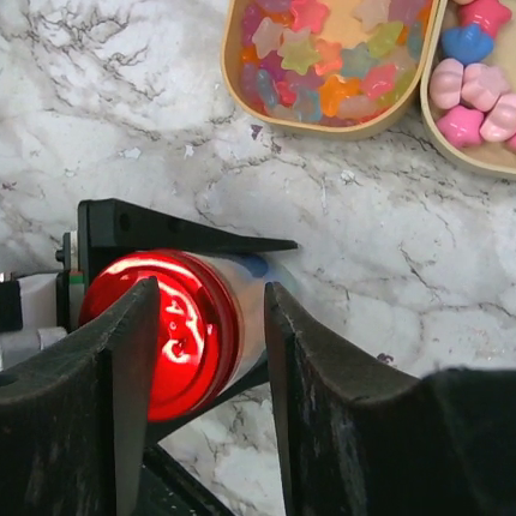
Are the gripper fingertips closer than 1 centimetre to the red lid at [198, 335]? no
